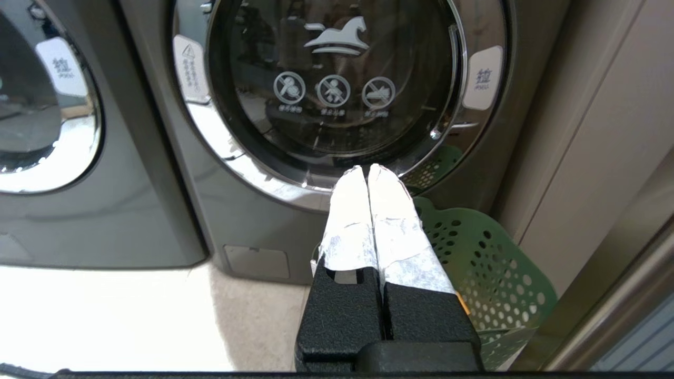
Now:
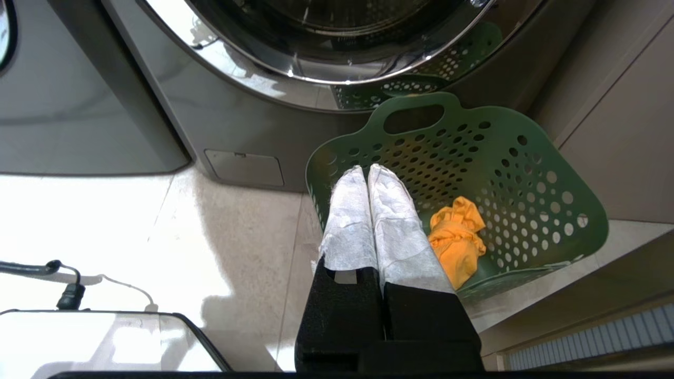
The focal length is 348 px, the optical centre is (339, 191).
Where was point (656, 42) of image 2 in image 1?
[565, 161]
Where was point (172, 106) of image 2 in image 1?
[204, 207]
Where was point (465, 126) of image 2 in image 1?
[440, 223]
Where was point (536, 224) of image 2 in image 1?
[509, 306]
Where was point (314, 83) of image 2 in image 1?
[319, 191]
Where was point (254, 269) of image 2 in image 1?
[259, 356]
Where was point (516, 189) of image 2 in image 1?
[489, 276]
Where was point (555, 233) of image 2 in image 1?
[524, 313]
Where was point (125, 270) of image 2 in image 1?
[137, 357]
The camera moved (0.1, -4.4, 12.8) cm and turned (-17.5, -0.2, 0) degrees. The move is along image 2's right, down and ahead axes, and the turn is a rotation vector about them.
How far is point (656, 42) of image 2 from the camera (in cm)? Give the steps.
In image 1: (565, 161)
Lens distortion: small
Corrected for the turn = (565, 161) rotated by (17.5, 0.2, 0) degrees = (584, 47)
Disparity in x = 584 - 656 = -72 px
Pixels from centre = 584 - 339 = 245 px
Depth = (focal length * move right - pixels from centre * move ahead) / disparity = (348 * 0.1 - 245 * 12.8) / (-72) = (34.8 - 3136) / (-72) = -3101.2 / (-72) = 43.1 cm
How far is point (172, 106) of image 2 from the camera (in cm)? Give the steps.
In image 1: (204, 207)
Lens distortion: small
Corrected for the turn = (204, 207) rotated by (17.5, 0.2, 0) degrees = (201, 99)
Disparity in x = 201 - 172 = 29 px
Pixels from centre = 201 - 339 = -138 px
Depth = (focal length * move right - pixels from centre * move ahead) / disparity = (348 * 0.1 - (-138) * 12.8) / 29 = (34.8 - (-1766.4)) / 29 = 1801.2 / 29 = 62.1 cm
